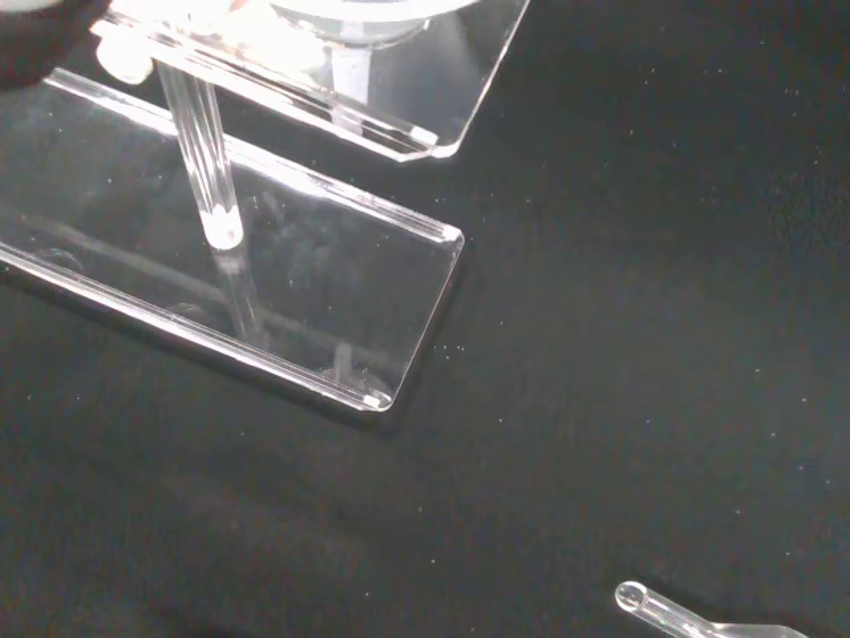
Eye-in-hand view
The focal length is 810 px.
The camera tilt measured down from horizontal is 66 degrees.
